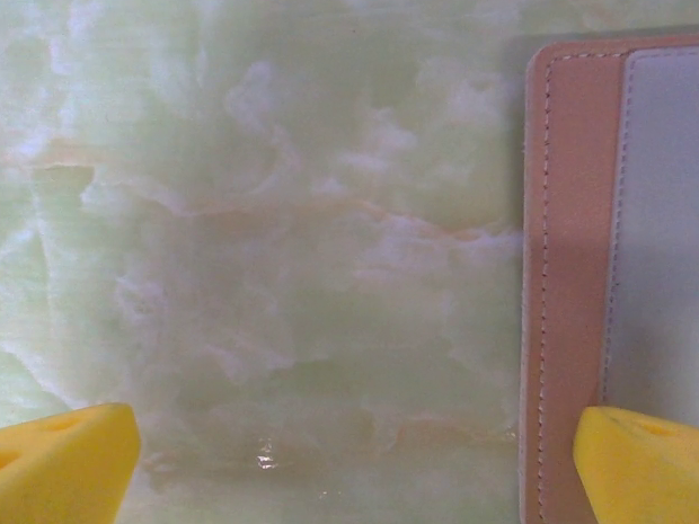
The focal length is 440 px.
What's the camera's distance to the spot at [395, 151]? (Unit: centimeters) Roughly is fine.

From the look of it, the spot at [395, 151] is 10 cm from the camera.

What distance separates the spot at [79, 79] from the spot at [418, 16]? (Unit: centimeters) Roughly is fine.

The distance of the spot at [79, 79] from the spot at [418, 16] is about 8 cm.

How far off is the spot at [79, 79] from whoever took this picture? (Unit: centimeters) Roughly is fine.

The photo places the spot at [79, 79] at a depth of 10 cm.

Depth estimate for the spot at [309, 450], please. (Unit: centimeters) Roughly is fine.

From the lens, the spot at [309, 450] is about 10 cm away.

